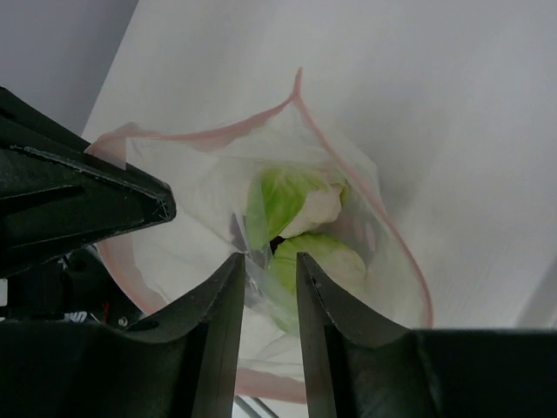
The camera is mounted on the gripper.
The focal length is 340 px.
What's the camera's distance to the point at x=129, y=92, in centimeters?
around 60.1cm
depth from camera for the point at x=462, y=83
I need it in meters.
around 0.345m
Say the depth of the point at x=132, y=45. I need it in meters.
around 0.616m
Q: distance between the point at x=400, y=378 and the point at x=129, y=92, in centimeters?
around 66.9cm
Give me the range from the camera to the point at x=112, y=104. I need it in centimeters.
around 62.0cm
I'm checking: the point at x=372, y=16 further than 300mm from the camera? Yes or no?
yes
